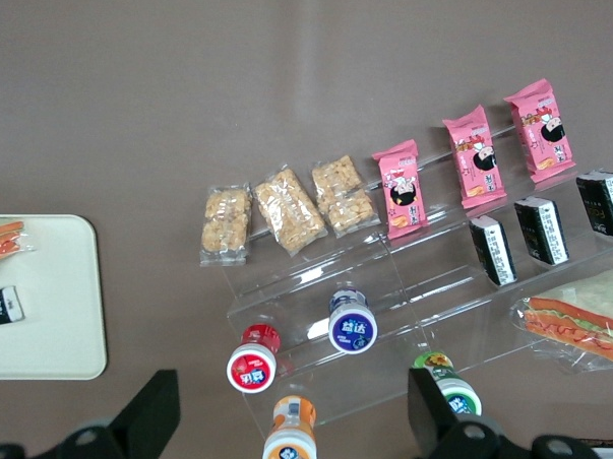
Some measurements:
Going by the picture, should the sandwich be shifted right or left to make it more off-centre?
right
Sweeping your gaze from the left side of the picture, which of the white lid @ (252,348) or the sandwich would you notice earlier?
the white lid
